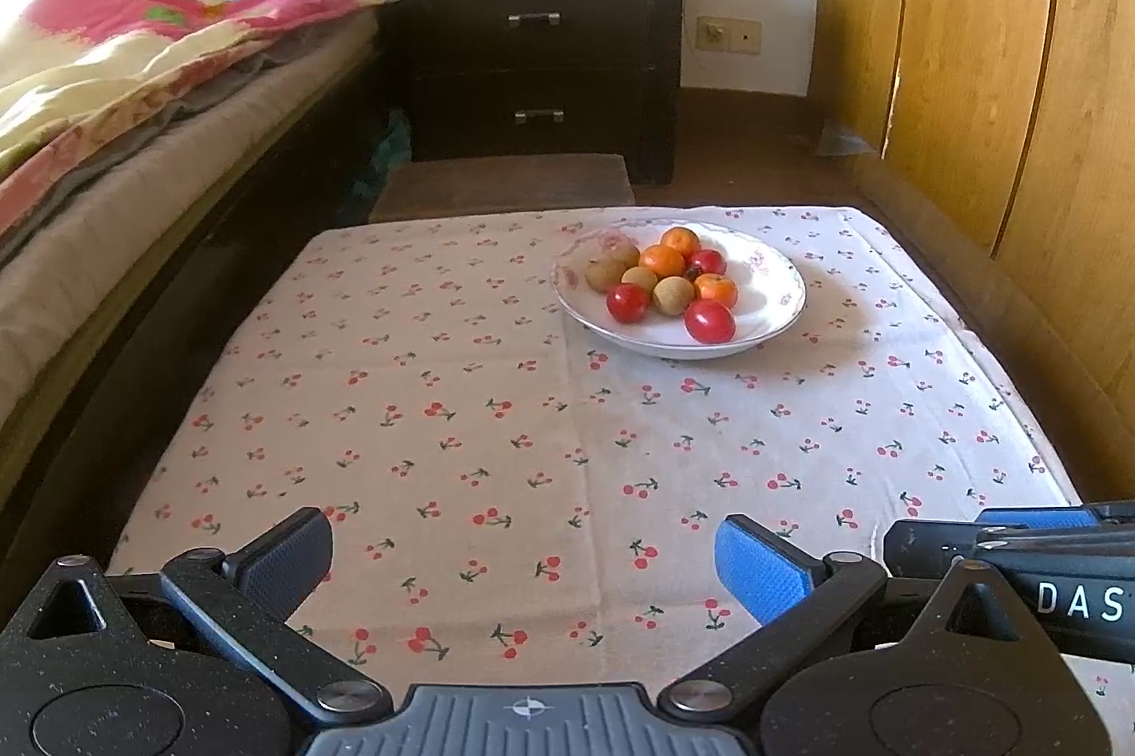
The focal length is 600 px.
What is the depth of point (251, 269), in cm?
52.3
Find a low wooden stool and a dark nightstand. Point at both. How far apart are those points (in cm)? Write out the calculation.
Low wooden stool: at (506, 186), depth ≈ 63.2 cm
Dark nightstand: at (538, 58), depth ≈ 101.1 cm
Difference across the image ≈ 39.8 cm
Depth difference = 101.1 - 63.2 = 37.9 cm
Total distance = sqrt(difference across the image^2 + depth difference^2) = sqrt(39.8^2 + 37.9^2) = 55.0 cm
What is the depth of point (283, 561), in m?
0.112
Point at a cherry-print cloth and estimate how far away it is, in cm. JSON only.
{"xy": [530, 449], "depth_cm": 34.0}
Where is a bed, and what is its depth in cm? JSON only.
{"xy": [51, 178], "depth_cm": 29.1}
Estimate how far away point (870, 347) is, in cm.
38.6
